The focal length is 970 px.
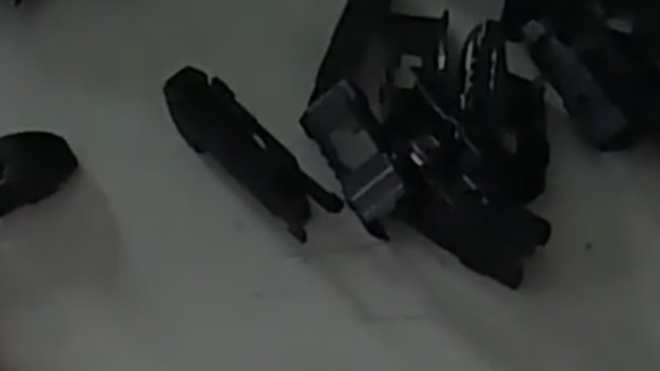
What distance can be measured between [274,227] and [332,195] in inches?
0.88

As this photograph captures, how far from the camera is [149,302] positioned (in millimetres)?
307

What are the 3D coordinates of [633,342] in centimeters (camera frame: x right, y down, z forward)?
(9.8, 5.1, 32.5)

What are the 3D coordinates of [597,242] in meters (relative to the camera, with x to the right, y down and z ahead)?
(0.091, 0.019, 0.339)

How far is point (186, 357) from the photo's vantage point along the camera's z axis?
0.987 feet

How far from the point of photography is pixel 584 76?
13.63 inches

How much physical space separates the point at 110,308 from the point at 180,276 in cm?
2.4

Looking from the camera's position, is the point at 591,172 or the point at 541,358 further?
the point at 591,172

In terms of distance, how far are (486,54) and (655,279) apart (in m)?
0.095

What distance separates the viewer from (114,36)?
35.7cm

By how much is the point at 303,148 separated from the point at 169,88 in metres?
0.051

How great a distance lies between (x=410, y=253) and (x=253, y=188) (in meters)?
0.057

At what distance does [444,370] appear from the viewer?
12.28 inches

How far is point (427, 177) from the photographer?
0.323 metres

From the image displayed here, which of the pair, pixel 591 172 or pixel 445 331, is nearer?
pixel 445 331

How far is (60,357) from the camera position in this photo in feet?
0.964

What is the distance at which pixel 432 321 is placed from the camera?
0.318 metres

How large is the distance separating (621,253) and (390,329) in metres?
0.086

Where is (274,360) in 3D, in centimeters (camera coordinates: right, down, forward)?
(-1.8, 5.5, 30.6)

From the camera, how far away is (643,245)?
342 millimetres
